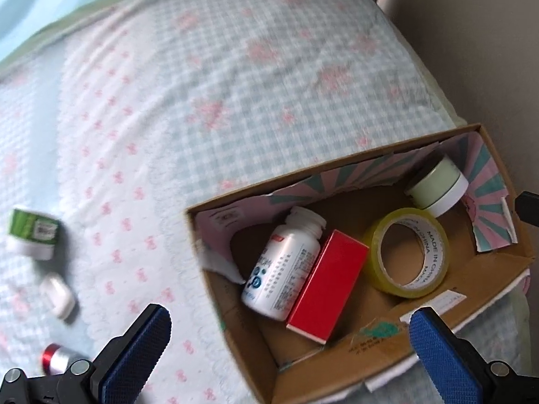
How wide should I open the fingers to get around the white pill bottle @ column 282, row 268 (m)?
0.048
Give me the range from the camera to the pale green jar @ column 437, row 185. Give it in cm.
26.7
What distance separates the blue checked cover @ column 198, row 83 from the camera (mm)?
328
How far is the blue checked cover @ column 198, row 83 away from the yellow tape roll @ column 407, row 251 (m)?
0.341
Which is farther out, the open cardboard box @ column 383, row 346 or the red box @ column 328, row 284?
red box
